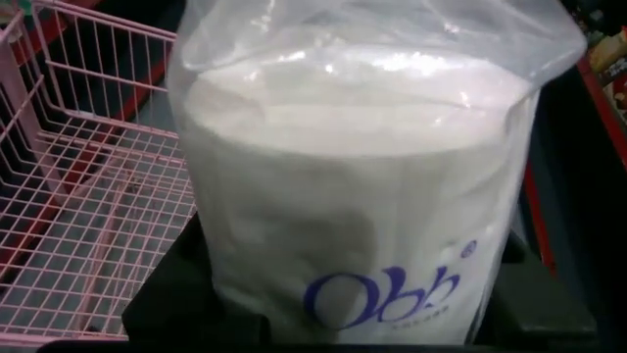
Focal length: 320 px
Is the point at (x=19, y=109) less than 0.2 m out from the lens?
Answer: No.
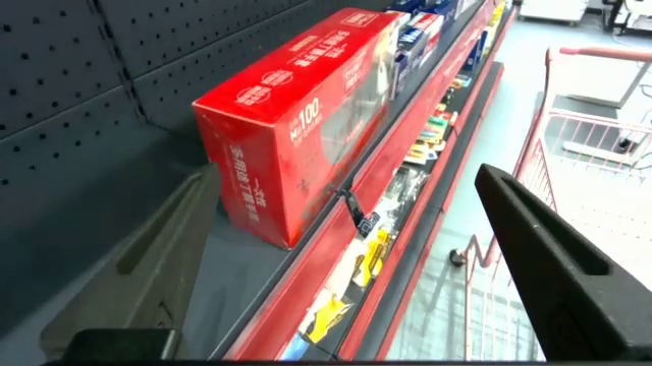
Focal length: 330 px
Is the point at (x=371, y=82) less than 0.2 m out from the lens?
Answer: No.
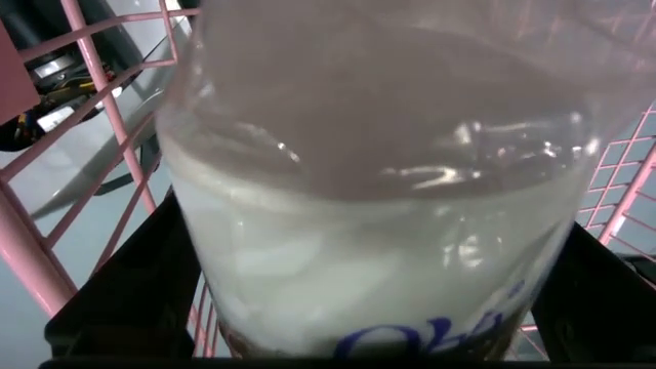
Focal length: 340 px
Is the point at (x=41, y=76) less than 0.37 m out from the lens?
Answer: No.
